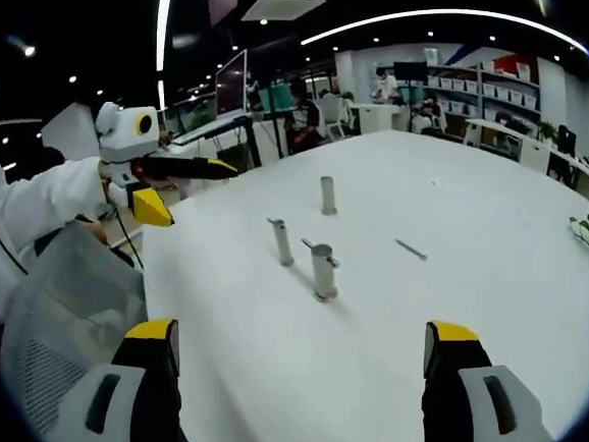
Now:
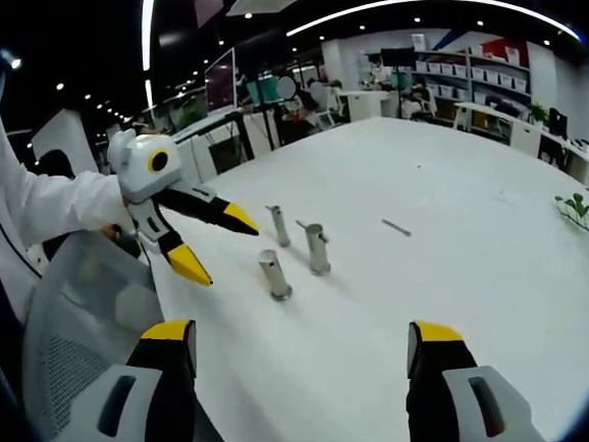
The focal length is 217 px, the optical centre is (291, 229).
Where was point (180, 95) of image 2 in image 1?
[193, 98]
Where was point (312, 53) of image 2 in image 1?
[325, 64]
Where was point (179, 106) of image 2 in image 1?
[191, 110]
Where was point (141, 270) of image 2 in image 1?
[132, 278]
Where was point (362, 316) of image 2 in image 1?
[369, 349]
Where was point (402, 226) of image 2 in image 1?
[416, 248]
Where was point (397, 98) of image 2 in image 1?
[409, 112]
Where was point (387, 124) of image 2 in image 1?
[399, 138]
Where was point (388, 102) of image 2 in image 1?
[399, 116]
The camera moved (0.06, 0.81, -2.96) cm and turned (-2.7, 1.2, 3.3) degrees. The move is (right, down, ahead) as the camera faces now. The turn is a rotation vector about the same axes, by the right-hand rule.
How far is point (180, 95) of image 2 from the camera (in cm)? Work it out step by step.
In image 1: (193, 98)
Lens distortion: too large to triangulate
Depth by eye ≈ 385.6 cm
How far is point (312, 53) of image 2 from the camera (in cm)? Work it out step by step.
In image 1: (325, 64)
Lens distortion: too large to triangulate
Depth by eye ≈ 417.7 cm
